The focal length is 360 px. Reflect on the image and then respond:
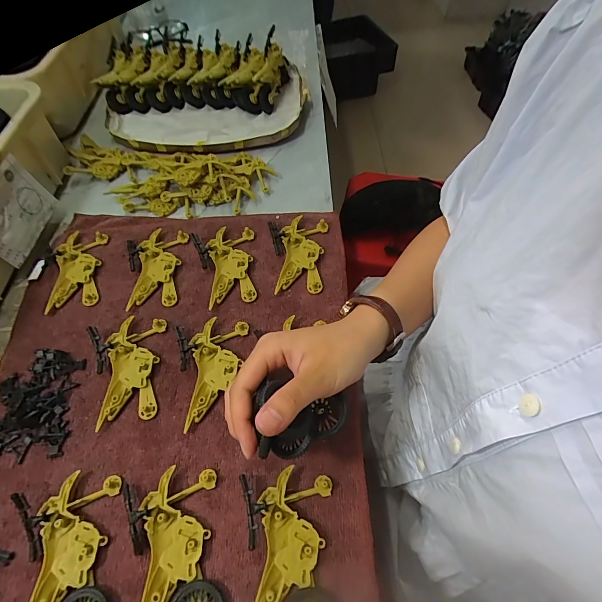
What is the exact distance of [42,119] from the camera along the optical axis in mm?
435

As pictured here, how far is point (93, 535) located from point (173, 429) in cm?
8.8

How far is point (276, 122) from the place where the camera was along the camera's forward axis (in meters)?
0.543

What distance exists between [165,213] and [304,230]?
18.0 cm

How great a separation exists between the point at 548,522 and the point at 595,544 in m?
0.019

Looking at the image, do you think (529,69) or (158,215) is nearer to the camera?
(529,69)

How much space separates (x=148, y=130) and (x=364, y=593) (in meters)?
0.598

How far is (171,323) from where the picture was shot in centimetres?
36.3

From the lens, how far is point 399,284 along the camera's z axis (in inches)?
11.89

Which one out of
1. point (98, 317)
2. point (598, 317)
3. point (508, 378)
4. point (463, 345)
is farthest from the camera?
point (98, 317)

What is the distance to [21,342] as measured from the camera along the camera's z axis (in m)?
0.354

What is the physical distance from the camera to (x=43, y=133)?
43.5 cm

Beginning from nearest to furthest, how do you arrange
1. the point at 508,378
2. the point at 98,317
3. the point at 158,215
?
the point at 508,378 < the point at 98,317 < the point at 158,215

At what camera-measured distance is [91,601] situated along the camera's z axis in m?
0.245

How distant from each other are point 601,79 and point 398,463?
0.314 meters

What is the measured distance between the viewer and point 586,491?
0.156 meters

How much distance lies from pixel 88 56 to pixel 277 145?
308 mm

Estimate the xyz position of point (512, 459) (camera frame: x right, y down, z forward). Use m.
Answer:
(0.113, 0.085, 0.190)

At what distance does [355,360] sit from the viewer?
0.811 ft

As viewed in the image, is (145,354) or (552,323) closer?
(552,323)

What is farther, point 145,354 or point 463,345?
point 145,354

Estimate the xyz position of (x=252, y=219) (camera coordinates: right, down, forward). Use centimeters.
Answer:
(-6.0, -10.2, 44.3)

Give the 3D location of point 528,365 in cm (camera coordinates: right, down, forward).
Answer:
(11.9, 3.4, 18.6)
